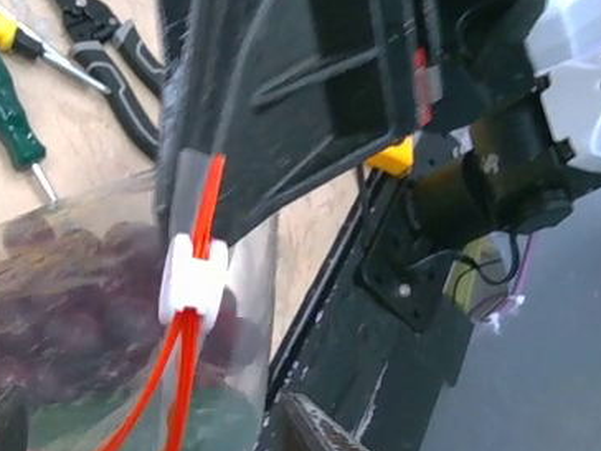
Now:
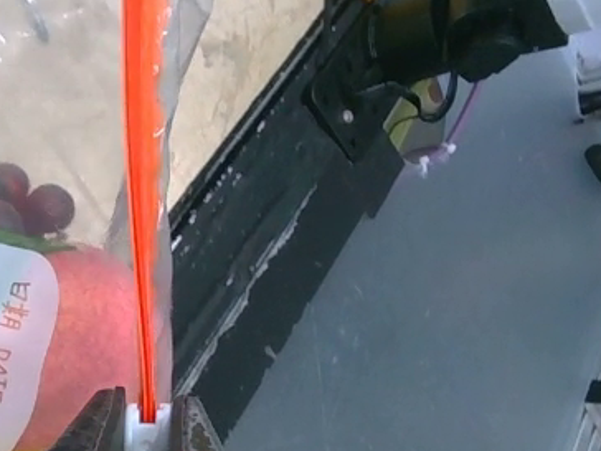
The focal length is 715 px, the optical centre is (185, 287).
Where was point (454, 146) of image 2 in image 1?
[522, 296]
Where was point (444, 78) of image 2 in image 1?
[496, 236]
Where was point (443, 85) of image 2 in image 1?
[497, 242]
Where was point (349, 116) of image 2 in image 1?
[405, 289]
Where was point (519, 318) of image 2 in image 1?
out of view
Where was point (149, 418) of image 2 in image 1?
moved
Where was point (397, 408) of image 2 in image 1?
out of view
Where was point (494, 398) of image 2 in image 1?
out of view
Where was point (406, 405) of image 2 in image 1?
out of view
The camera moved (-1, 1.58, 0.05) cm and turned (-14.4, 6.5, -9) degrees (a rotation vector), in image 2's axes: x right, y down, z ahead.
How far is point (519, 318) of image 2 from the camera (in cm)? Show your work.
Same point in image 1: out of view, so can't triangulate
Estimated depth: about 68.5 cm
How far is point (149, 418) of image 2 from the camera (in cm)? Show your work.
Same point in image 1: it moved, so can't triangulate
Estimated depth: about 13.6 cm
